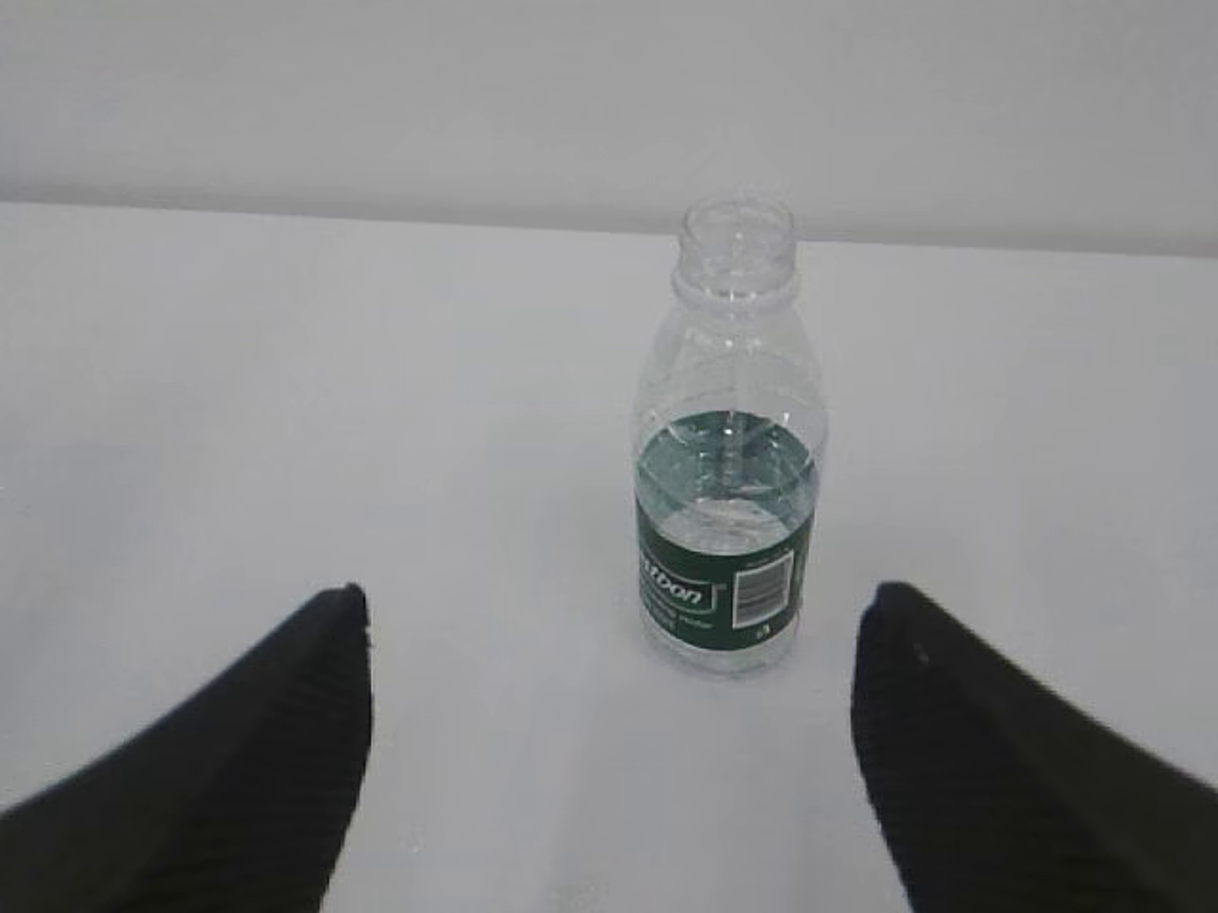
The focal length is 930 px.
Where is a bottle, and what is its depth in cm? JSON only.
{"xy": [731, 468], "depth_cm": 26.3}
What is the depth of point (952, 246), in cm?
55.0
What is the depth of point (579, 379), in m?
0.457
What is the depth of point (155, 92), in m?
0.561
